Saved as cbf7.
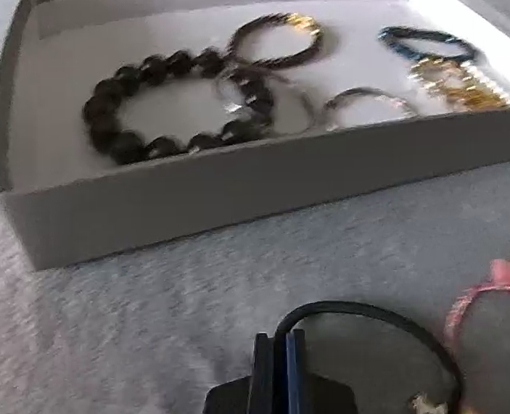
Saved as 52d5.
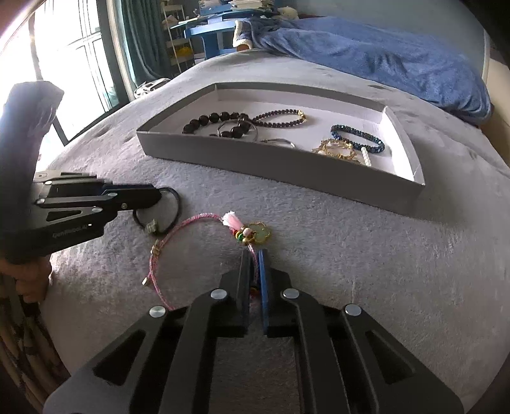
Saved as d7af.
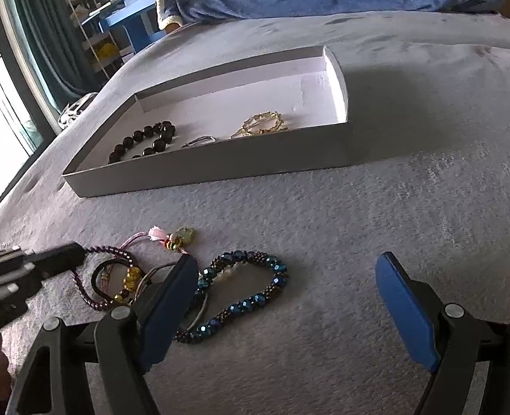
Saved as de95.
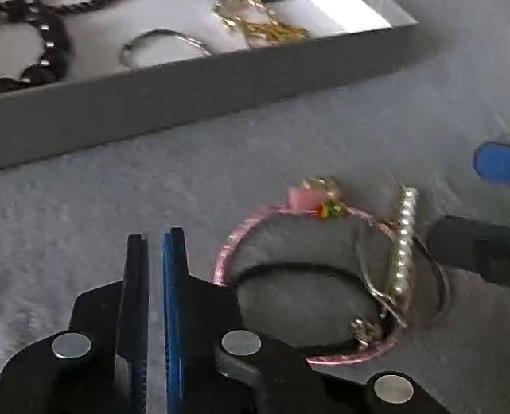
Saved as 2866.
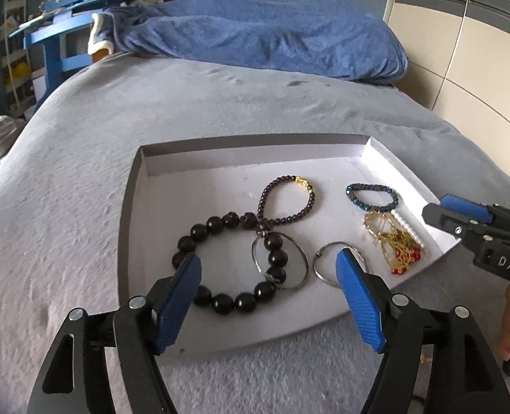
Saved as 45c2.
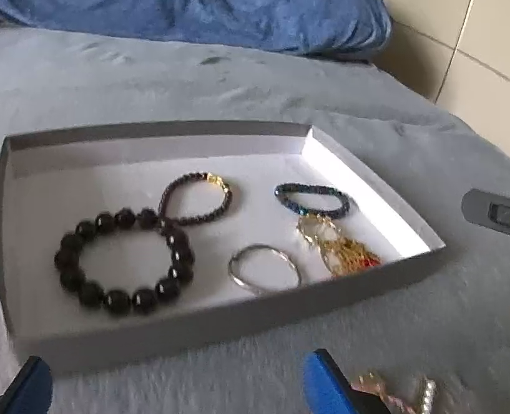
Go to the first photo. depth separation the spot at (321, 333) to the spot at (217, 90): 8.0 centimetres.
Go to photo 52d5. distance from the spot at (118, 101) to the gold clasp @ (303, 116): 217.3 centimetres.
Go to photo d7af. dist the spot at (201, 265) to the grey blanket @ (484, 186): 19.4 centimetres.
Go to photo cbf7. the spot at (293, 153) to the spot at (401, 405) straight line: 8.0 centimetres.
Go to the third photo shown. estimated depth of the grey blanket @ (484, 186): 13.1 centimetres.
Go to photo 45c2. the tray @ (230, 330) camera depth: 18.4 centimetres.
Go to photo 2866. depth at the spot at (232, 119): 34.9 centimetres.
